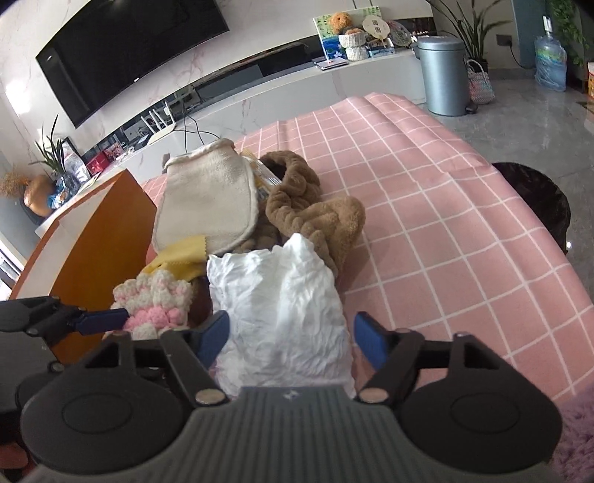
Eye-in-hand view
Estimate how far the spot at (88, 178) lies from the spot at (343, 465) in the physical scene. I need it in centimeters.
232.9
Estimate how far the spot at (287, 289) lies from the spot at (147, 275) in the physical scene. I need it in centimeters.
13.6
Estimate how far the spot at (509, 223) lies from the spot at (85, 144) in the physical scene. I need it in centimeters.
234.2
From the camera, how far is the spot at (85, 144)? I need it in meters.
1.539
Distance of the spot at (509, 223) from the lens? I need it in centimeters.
20.6
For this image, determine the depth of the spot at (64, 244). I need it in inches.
15.0
